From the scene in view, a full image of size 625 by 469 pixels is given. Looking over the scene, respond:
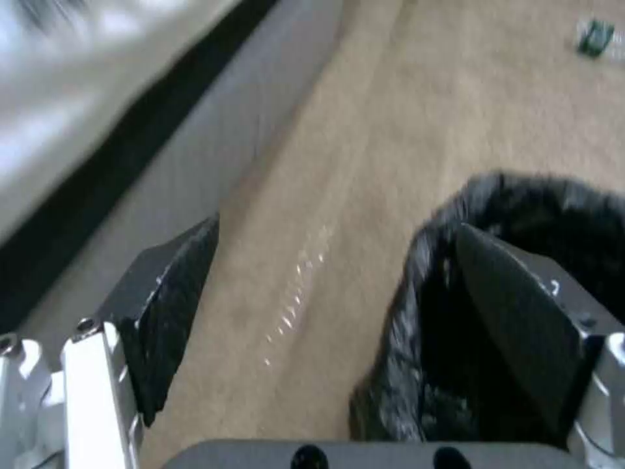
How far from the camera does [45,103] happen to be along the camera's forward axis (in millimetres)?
167

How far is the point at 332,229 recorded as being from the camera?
55.4 cm

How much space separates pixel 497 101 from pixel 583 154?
19.4 cm

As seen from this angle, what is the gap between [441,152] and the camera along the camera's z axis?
663 millimetres

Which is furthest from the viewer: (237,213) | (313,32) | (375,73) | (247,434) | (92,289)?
(375,73)

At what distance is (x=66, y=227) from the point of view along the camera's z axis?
0.937 feet

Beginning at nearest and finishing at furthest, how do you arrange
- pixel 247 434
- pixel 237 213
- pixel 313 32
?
pixel 247 434 → pixel 237 213 → pixel 313 32

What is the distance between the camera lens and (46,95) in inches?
6.56

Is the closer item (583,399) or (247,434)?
(583,399)

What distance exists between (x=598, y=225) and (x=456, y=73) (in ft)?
2.17

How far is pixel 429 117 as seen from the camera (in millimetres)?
718

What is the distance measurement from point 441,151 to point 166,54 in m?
0.55

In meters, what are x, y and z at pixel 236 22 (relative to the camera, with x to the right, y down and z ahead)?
(-0.104, -0.218, 0.437)

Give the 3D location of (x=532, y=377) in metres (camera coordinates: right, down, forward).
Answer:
(0.066, 0.032, 0.094)

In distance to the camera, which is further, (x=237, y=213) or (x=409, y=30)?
(x=409, y=30)

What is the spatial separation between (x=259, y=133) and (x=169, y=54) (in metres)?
0.30

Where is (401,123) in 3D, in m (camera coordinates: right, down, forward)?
(0.198, -0.182, 0.702)

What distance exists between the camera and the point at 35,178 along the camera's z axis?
18.8 cm

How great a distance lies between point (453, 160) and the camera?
65.2 cm

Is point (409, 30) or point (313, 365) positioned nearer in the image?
point (313, 365)

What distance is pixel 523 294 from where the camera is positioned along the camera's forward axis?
0.317 feet

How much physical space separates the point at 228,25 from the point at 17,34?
1.015ft

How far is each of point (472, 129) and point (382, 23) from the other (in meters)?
0.38
